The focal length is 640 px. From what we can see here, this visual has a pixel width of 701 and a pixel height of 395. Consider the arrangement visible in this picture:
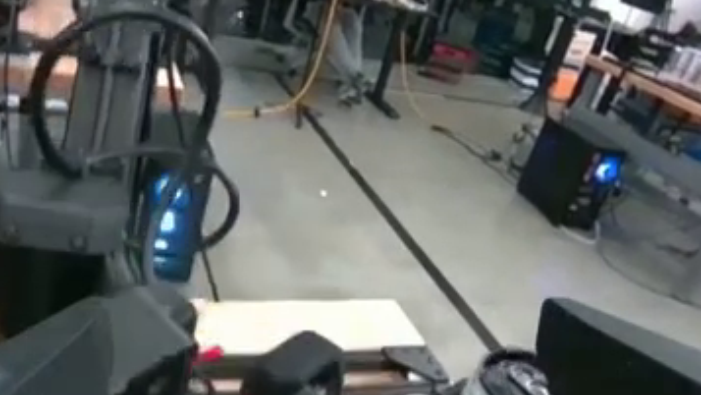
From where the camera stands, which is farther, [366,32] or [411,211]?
[366,32]

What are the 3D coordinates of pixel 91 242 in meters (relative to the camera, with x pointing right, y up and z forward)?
(-0.106, -0.018, 0.250)

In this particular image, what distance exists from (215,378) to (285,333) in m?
0.14

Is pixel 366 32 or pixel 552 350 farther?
pixel 366 32

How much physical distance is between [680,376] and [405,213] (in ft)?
9.86

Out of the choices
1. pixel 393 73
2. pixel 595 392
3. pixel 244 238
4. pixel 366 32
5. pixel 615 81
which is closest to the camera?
pixel 595 392

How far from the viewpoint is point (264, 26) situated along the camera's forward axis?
435.4 cm

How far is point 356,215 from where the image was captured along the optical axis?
2935 millimetres

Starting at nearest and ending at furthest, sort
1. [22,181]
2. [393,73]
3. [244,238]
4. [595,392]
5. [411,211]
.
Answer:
1. [595,392]
2. [22,181]
3. [244,238]
4. [411,211]
5. [393,73]

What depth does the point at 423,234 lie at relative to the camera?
114.35 inches

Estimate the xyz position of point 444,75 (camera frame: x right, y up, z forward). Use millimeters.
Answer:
(747, 990, 5353)

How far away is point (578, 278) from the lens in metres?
2.91

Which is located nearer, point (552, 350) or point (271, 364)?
point (552, 350)

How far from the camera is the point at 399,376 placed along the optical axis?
71.4cm

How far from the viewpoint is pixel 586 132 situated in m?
3.35

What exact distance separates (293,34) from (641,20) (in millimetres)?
2075

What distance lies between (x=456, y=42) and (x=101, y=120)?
5.27 metres

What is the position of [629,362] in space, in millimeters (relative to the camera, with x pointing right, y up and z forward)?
(37, -22, 88)

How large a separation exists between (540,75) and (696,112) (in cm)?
234.7

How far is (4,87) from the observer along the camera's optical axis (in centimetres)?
130.8

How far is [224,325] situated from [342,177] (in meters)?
2.56

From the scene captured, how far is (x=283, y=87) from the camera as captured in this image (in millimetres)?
4390

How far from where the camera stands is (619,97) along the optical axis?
3743mm
